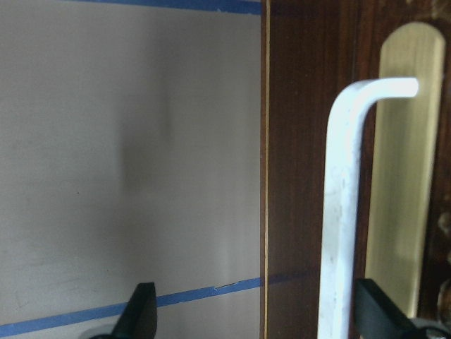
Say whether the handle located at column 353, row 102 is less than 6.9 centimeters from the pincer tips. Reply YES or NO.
NO

